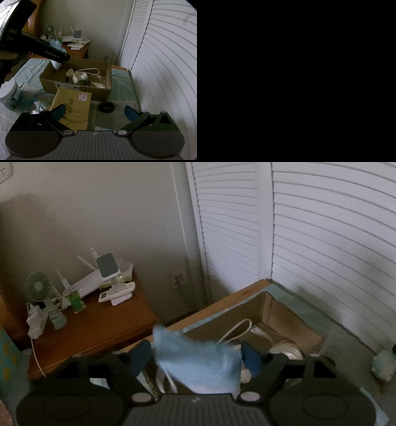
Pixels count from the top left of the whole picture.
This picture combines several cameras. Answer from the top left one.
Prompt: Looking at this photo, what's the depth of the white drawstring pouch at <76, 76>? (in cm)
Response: 32.3 centimeters

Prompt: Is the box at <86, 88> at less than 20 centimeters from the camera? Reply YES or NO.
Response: NO

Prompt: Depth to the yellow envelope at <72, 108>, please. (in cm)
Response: 20.0 centimeters

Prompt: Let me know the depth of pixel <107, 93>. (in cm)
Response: 26.2 centimeters

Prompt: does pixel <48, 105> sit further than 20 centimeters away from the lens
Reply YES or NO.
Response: YES

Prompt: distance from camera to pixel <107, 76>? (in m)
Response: 0.357 meters

